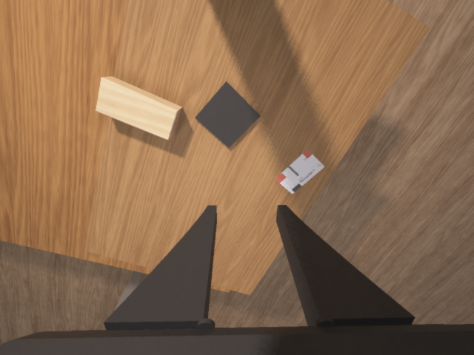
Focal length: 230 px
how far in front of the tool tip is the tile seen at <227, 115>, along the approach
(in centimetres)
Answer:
About 28.6cm.
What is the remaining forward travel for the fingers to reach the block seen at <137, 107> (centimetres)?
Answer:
Still 25.7cm.
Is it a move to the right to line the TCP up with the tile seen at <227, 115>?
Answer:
No
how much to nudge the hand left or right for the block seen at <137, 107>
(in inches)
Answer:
It's 6.2in left.
